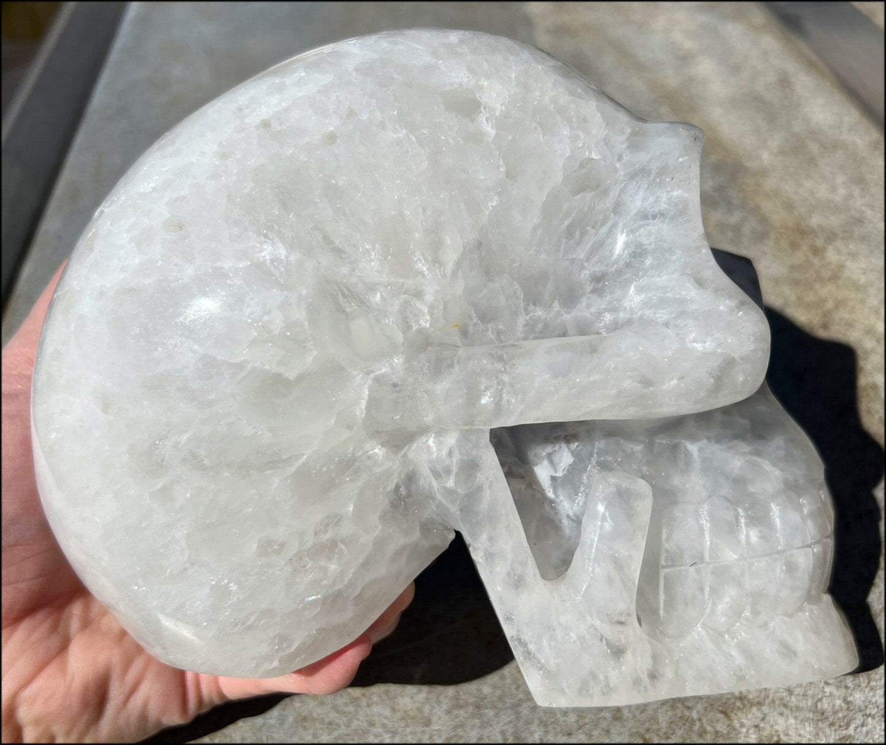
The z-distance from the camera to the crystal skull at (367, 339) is 224 millimeters.
